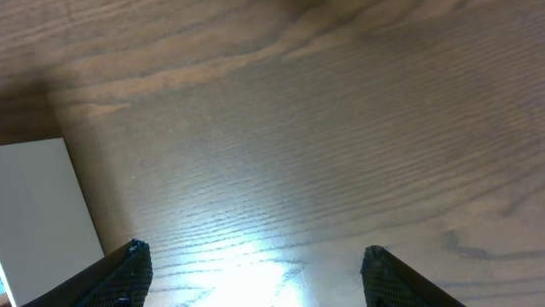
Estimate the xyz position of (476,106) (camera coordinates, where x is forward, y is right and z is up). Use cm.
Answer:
(27.6, 17.0, 3.9)

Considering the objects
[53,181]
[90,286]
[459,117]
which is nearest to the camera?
[90,286]

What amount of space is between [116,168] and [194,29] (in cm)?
14.1

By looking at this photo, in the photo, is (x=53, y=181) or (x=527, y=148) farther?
(x=527, y=148)

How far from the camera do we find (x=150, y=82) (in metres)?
0.274

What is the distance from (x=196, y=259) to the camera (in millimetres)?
294

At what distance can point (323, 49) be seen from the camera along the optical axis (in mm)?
270

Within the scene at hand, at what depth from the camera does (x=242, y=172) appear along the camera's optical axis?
283 mm

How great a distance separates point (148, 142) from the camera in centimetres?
28.0

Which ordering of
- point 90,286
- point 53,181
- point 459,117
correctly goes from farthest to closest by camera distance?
point 459,117 > point 53,181 > point 90,286

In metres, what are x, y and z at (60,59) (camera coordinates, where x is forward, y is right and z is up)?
(0.271, -0.188, 0.083)

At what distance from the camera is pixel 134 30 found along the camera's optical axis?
0.268 metres

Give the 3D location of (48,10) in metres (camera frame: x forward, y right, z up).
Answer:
(0.266, -0.196, 0.125)

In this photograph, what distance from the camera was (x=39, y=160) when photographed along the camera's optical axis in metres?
0.242

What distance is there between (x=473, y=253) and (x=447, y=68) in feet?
0.534

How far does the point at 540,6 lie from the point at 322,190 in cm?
22.7

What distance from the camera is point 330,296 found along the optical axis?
0.298 m

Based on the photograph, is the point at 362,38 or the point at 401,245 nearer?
the point at 362,38

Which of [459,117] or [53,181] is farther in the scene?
[459,117]

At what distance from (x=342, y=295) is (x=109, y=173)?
23.9 cm

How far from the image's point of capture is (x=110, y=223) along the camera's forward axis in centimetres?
28.9

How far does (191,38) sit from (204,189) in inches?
5.17

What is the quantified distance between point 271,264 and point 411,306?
237 millimetres
